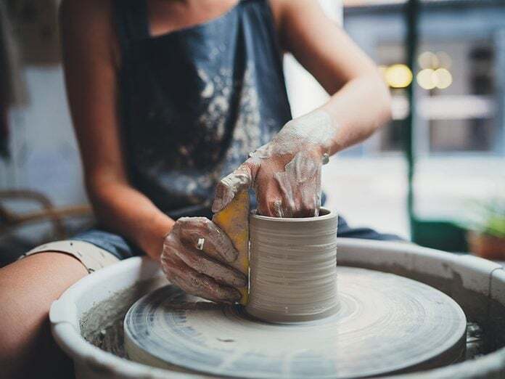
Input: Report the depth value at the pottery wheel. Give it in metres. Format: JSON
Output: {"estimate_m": 0.744}
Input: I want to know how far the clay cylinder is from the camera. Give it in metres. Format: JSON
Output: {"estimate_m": 0.792}
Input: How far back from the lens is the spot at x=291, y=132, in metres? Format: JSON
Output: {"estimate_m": 0.860}
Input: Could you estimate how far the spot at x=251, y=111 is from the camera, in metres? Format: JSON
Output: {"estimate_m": 1.097}
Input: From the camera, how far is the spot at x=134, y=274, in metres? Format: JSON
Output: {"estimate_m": 0.933}
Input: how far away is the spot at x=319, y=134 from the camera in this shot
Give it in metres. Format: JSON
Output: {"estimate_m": 0.887}
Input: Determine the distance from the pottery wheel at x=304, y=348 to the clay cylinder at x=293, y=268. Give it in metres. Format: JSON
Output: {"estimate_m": 0.085}
